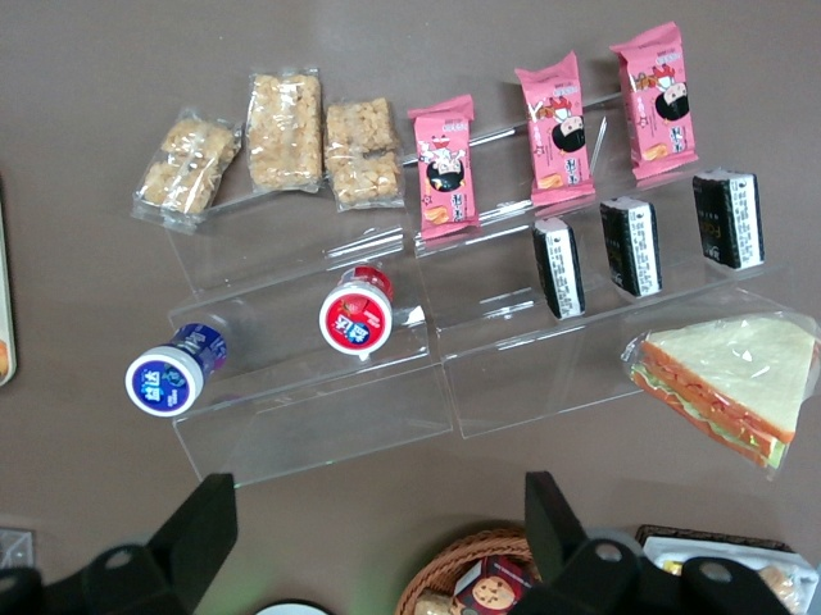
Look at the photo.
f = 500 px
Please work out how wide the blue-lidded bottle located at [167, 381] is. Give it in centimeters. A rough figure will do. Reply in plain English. The width across the blue-lidded bottle located at [167, 381] works out to 5cm.
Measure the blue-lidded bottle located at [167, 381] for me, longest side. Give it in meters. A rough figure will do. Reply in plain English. The true length of the blue-lidded bottle located at [167, 381], not its pixel size, is 0.09m.
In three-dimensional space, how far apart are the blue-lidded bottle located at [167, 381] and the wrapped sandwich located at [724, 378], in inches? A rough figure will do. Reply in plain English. The estimated distance from the wrapped sandwich located at [724, 378] to the blue-lidded bottle located at [167, 381] is 16in.
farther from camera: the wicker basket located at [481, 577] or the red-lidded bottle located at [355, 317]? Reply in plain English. In this photo, of the wicker basket located at [481, 577] and the red-lidded bottle located at [355, 317], the more distant one is the wicker basket.
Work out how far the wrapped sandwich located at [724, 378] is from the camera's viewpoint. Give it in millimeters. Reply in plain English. The wrapped sandwich located at [724, 378] sits 338mm from the camera.
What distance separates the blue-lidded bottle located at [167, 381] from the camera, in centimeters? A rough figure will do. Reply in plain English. Along the camera's viewing axis, the blue-lidded bottle located at [167, 381] is 39cm out.
